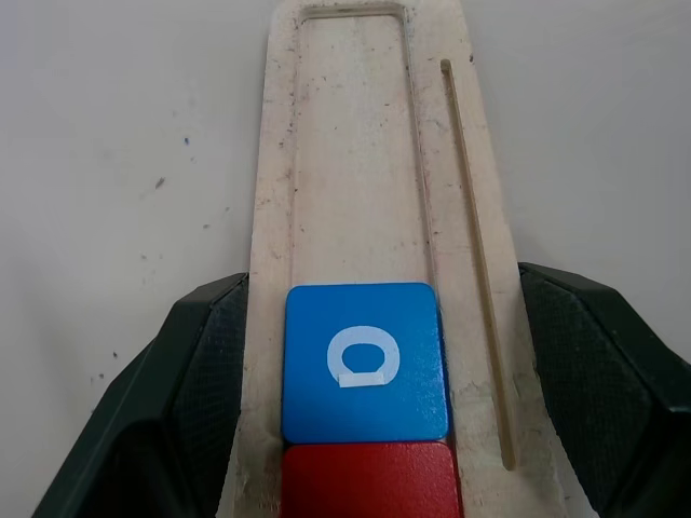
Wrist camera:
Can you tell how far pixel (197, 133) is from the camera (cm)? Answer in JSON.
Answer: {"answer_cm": 11.9}
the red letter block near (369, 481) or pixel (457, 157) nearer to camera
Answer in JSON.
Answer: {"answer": "red letter block near (369, 481)"}
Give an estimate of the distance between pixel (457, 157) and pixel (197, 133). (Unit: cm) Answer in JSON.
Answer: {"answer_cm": 7.2}
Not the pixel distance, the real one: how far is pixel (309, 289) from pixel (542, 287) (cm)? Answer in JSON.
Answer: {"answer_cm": 4.8}
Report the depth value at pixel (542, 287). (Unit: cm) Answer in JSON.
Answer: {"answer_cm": 8.8}
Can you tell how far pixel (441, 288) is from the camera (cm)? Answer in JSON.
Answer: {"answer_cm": 9.4}
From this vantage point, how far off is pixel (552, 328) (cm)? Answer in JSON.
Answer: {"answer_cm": 8.3}
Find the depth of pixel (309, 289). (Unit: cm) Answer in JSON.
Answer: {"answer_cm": 9.0}
